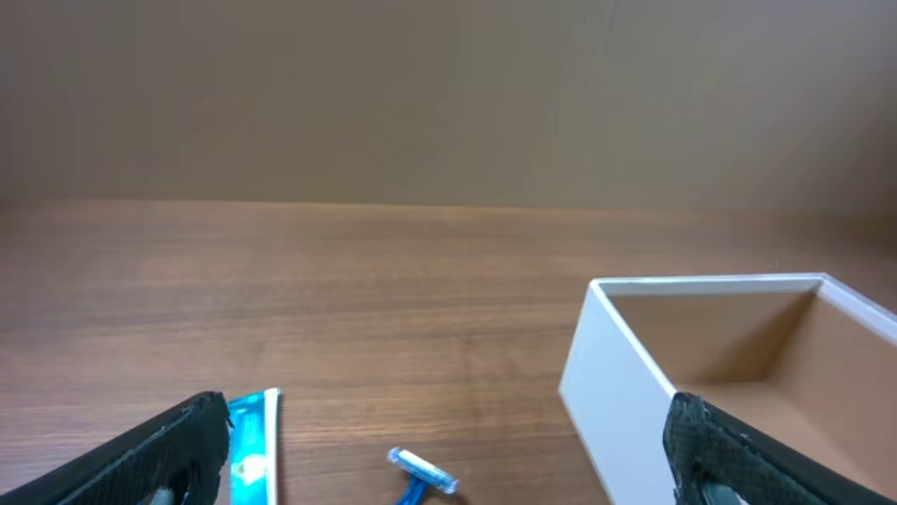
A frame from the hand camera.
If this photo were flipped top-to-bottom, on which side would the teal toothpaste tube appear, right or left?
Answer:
left
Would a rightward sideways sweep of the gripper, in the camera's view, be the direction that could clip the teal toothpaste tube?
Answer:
no
